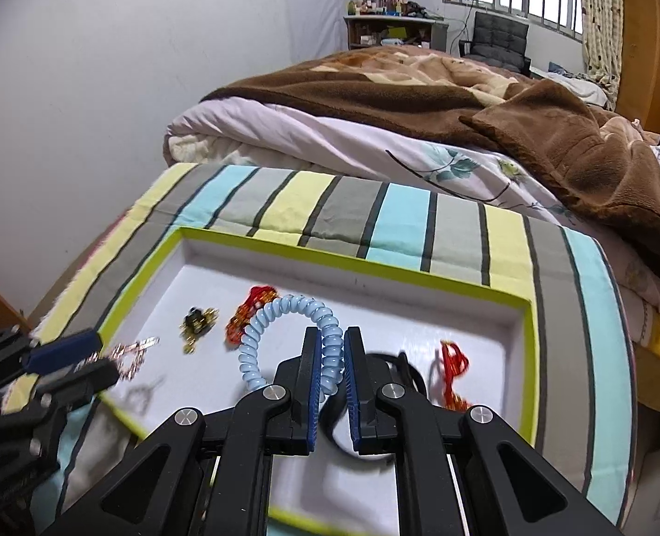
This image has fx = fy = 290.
**Is the point at x=543, y=132 at a shallower depth than the point at x=388, y=403? Return a boolean.**
false

**Could you check which is nearer to the camera, the point at x=147, y=326 or the point at x=377, y=423?**
the point at x=377, y=423

**Tell me the distance between the camera and the point at x=96, y=202.**
90.2 centimetres

**What's the z-distance of the point at x=480, y=279 from the camera?**
20.3 centimetres

**camera to the point at x=481, y=410 distance pls**
6.6 centimetres

**Based on this photo, what's the distance between the point at x=388, y=403 and the point at x=481, y=410?**
2.8 centimetres

